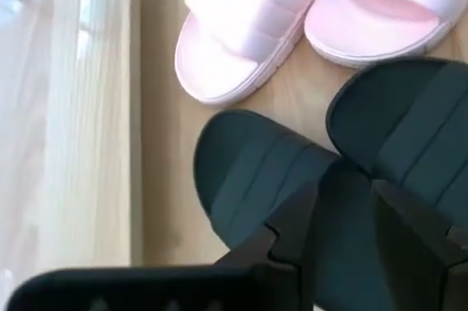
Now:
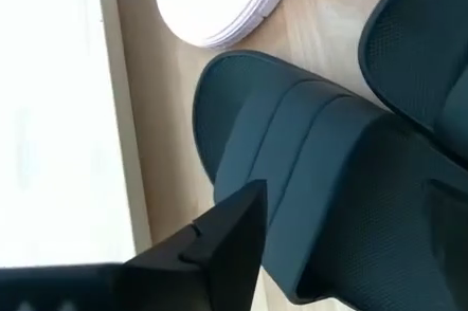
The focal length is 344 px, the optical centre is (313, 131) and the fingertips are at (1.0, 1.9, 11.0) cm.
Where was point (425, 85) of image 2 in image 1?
[367, 141]
